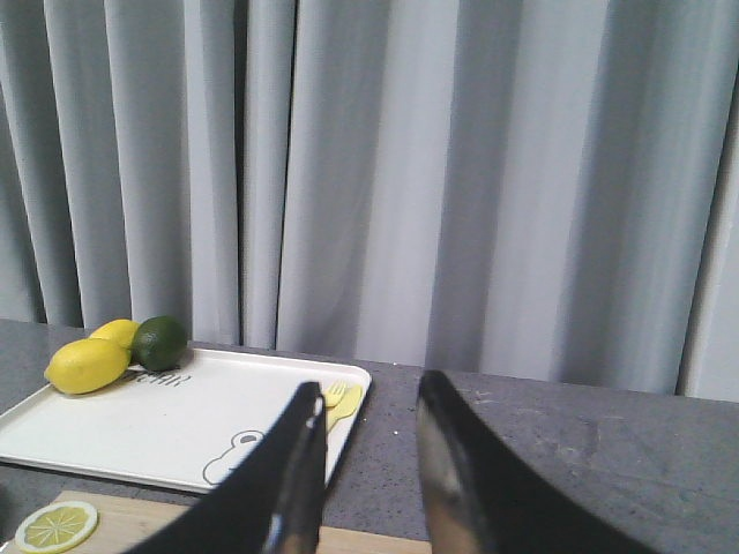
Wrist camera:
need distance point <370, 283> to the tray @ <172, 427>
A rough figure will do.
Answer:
about 34 centimetres
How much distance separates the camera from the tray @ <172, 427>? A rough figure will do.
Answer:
about 62 centimetres
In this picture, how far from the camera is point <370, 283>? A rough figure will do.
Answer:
about 83 centimetres
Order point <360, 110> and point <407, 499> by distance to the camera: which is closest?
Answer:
point <407, 499>
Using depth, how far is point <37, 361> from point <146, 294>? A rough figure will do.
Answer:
about 16 centimetres
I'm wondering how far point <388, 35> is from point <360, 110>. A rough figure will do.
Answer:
about 10 centimetres
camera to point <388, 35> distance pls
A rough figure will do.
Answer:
about 72 centimetres
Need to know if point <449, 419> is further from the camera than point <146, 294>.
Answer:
nope
